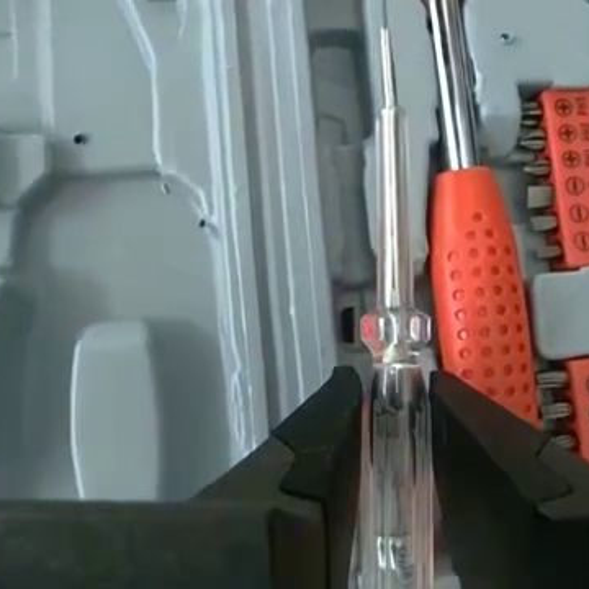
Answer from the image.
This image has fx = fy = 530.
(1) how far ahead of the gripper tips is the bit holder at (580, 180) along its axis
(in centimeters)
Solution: 4.6
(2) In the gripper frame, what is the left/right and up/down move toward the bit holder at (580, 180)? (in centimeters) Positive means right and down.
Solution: +5.0, -3.7
